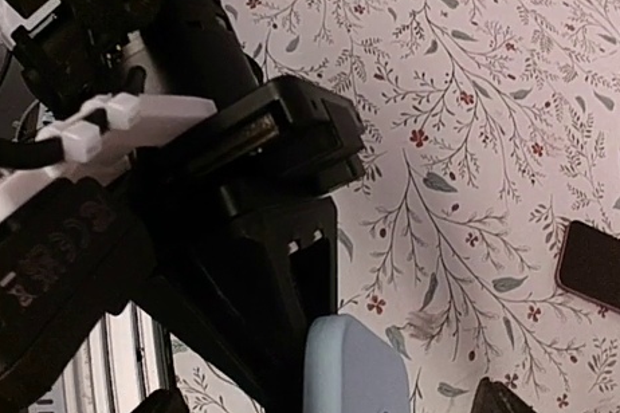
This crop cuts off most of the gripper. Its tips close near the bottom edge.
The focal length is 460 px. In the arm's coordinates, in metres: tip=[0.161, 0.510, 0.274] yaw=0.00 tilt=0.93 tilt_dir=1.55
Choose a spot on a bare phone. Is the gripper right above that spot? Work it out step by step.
Bare phone: at (601, 268)
Where the gripper would land: (325, 410)
Offset right in the image ≈ 0.265 m
Offset up in the image ≈ 0.094 m
Image right, in the arm's axes = (cos(yaw), sin(yaw)) = (cos(0.00), sin(0.00)) = (1.000, 0.000)
Image up, in the arm's axes = (-sin(yaw), cos(yaw)) = (0.000, 1.000)
Move = offset right * image right + offset up * image up = 0.265 * (1.000, 0.000) + 0.094 * (0.000, 1.000) = (0.265, 0.094) m
Goal = tip + move = (0.161, 0.510) + (0.265, 0.094) = (0.426, 0.604) m
Distance to move = sqrt(0.265^2 + 0.094^2) = 0.281 m
Lined up (within 0.02 m)? 0.281 >= 0.02, so no
